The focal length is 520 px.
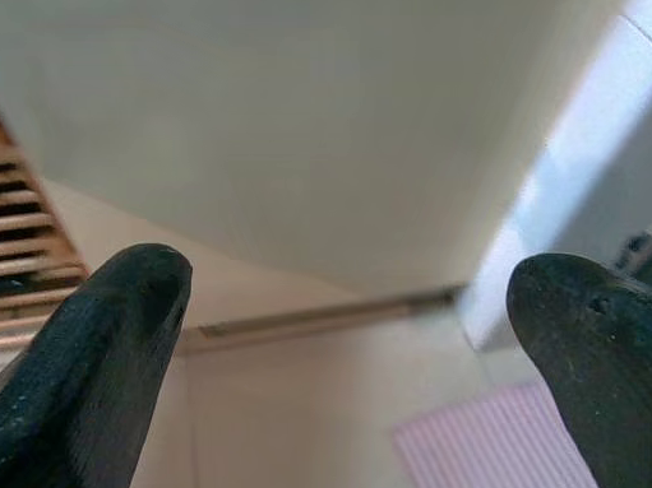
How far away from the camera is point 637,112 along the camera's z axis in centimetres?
45.9

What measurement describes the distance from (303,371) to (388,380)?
0.138m

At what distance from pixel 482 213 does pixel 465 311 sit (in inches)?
10.47

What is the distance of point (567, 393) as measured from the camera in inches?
3.41

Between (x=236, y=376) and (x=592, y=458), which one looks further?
(x=236, y=376)

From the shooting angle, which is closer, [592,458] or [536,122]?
[592,458]

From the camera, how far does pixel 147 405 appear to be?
0.085m

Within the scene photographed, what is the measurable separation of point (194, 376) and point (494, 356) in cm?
49.3

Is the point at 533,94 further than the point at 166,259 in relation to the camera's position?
Yes

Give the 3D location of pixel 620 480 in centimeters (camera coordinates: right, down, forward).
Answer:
(4.2, 3.4, 7.5)

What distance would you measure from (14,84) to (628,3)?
509 mm

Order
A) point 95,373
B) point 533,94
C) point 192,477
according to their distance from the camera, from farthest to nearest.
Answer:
point 192,477, point 533,94, point 95,373

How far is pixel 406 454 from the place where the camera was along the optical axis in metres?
0.775

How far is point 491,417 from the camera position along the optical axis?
80.3 cm

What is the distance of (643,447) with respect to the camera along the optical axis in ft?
0.227

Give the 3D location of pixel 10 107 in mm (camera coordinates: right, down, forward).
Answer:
(-257, -111, 410)

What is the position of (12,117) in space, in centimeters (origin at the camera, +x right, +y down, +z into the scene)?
(-26.1, -10.5, 41.7)

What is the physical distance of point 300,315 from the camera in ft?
2.756

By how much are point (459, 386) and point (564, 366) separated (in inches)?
31.31

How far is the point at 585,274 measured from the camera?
0.267 ft

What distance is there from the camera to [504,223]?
701 millimetres

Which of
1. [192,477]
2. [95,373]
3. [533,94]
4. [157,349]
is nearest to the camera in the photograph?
[95,373]

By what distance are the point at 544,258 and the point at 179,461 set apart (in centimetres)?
78.5
